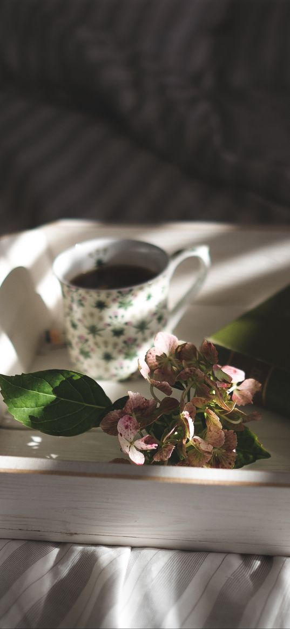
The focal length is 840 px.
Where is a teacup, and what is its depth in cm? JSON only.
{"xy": [119, 301], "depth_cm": 57.2}
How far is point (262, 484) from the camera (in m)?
0.45
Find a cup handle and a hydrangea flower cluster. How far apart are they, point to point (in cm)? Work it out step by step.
Cup handle: at (195, 285), depth ≈ 62.4 cm
Hydrangea flower cluster: at (184, 411), depth ≈ 47.5 cm
Gap across the image ≈ 7.8 cm
Depth gap = 62.4 − 47.5 = 14.9 cm
Total distance = √(gap across the image² + depth gap²) = √(7.8² + 14.9²) = 16.8 cm
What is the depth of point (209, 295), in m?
0.69
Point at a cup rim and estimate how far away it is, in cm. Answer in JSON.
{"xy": [109, 242], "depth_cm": 63.7}
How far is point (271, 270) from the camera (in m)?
0.68
